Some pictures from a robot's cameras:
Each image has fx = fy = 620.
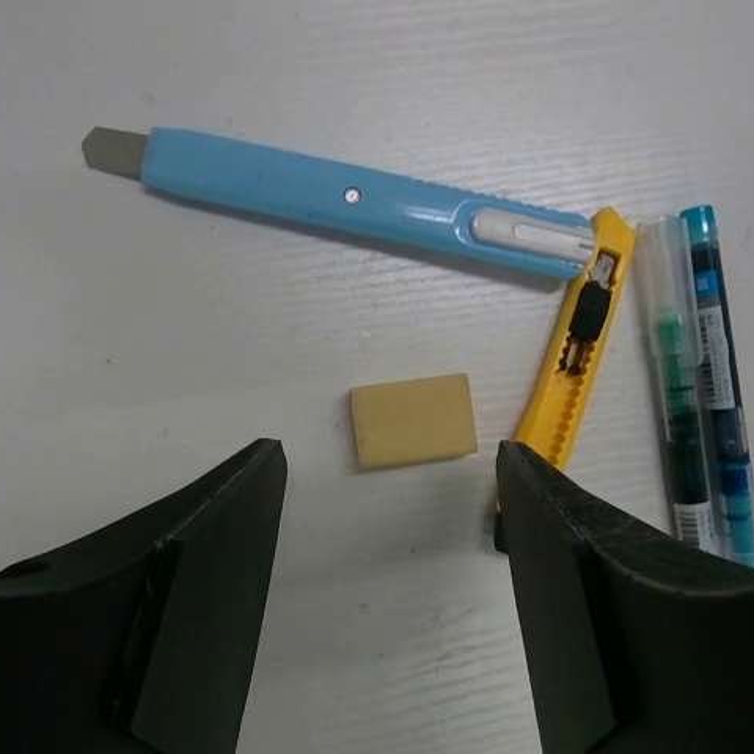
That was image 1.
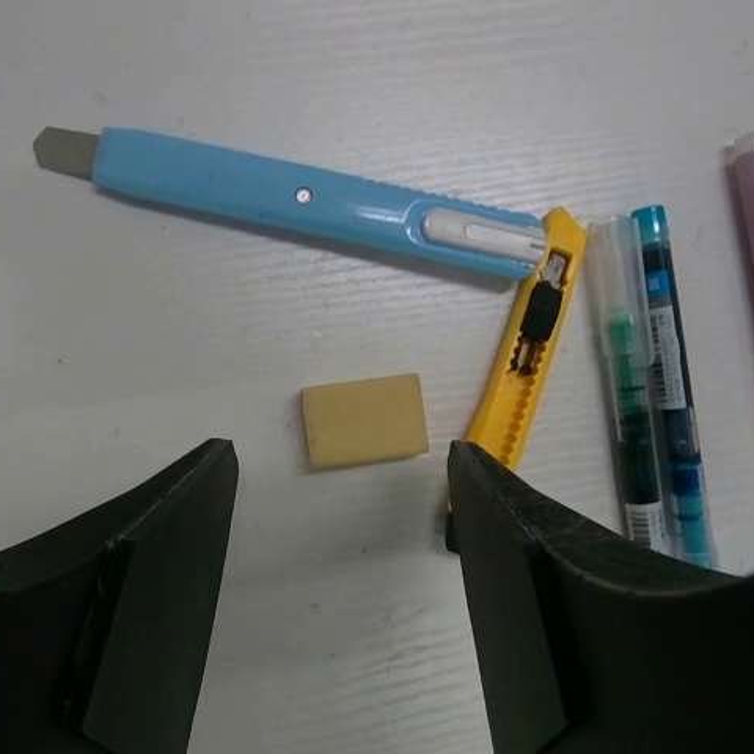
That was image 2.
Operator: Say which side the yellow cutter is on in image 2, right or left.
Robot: right
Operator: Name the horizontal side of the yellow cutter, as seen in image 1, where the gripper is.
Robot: left
